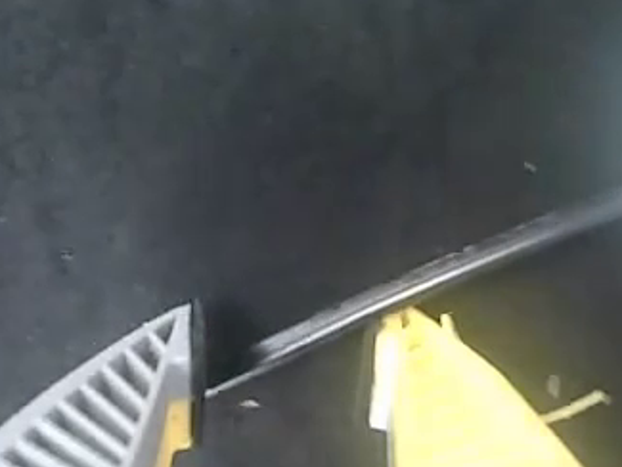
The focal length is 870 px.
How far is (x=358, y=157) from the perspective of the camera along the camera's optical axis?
121mm

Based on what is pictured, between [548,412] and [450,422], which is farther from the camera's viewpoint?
[548,412]

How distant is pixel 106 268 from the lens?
4.94 inches

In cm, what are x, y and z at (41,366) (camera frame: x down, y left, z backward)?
(2.0, 4.0, -12.9)

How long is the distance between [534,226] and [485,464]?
40 mm

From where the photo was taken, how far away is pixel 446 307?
128mm

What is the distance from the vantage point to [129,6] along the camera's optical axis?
0.380 ft

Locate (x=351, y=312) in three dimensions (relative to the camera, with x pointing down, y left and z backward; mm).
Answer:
(11, -6, -127)

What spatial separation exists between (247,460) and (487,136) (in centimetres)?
6.0

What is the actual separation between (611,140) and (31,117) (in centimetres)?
8.0

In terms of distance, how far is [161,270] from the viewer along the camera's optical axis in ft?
0.412

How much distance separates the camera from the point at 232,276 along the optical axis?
0.126 meters

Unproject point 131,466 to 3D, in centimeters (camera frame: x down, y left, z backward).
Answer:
(2.5, 1.9, -9.4)

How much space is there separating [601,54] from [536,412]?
5.3 centimetres

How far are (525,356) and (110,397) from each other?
61mm

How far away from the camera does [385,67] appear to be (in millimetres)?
118

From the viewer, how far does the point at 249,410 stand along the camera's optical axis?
0.431 feet

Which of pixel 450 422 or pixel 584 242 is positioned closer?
pixel 450 422

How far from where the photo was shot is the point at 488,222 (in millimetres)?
124

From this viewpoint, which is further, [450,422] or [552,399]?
[552,399]

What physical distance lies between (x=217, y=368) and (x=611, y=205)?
0.200 feet
